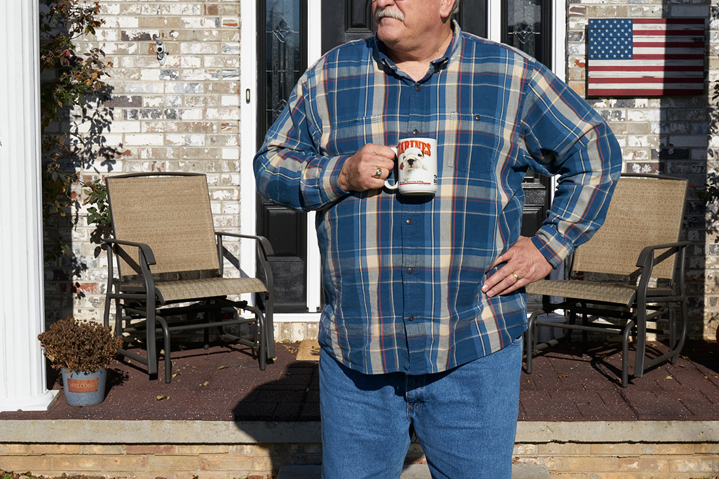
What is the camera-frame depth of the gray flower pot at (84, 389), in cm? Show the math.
Edges: (62, 382), (105, 382)
True size across the view: about 17.9 cm
Apparent size = 105 - 62 = 43 px
Focal length: about 860 px
Distance from the camera = focal length * true size / apparent size = 860 * 17.9 / 43 = 358.0 cm
